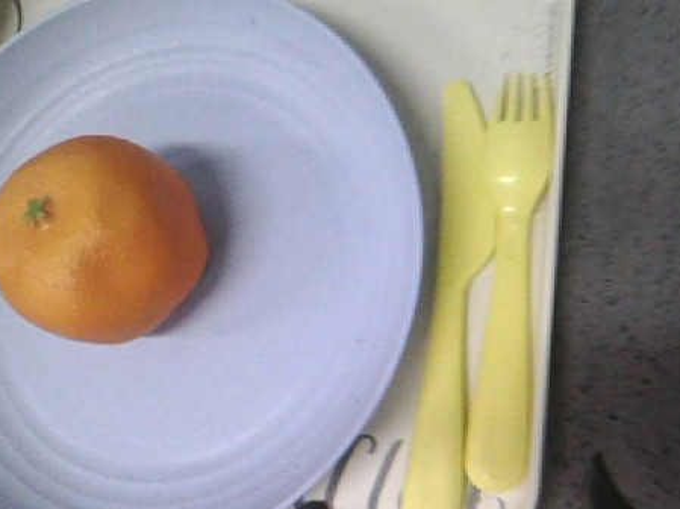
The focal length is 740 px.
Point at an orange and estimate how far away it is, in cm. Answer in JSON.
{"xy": [94, 237], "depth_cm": 24.2}
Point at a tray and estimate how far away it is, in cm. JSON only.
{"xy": [555, 227], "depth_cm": 26.9}
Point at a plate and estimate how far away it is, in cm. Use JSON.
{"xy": [238, 394], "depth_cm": 29.2}
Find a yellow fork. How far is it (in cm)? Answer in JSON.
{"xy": [505, 290], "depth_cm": 27.2}
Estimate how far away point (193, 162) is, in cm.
31.0
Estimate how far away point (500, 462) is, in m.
0.260
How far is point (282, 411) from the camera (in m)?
0.287
